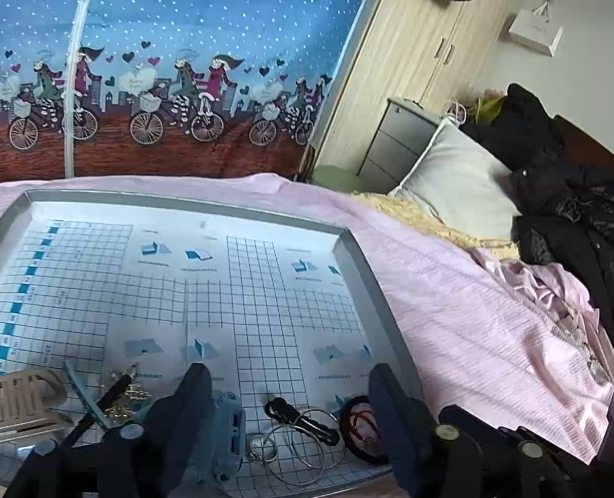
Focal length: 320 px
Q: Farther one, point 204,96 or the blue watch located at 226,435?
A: Point 204,96.
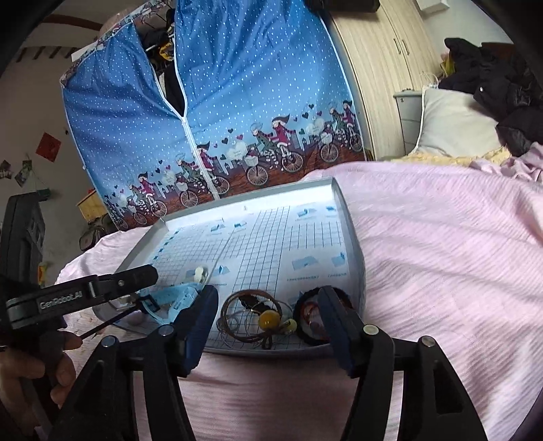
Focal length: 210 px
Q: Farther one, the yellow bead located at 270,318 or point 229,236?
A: Point 229,236.
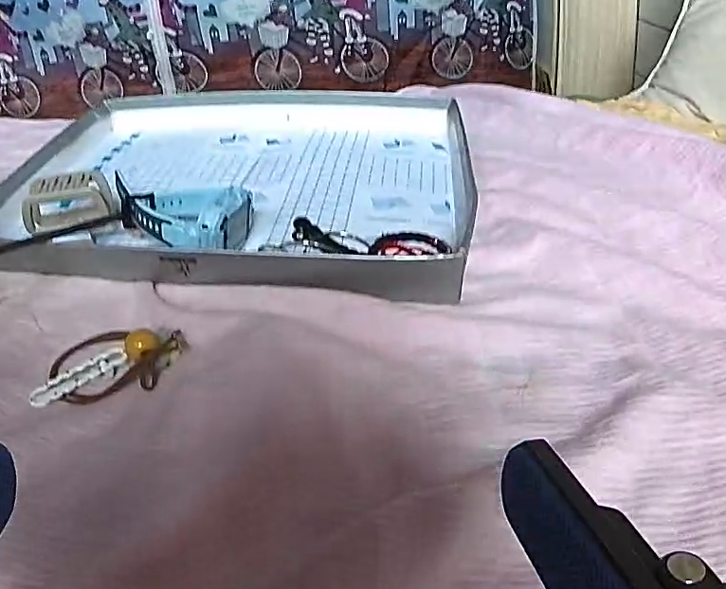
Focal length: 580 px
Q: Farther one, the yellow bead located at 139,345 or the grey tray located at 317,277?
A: The grey tray.
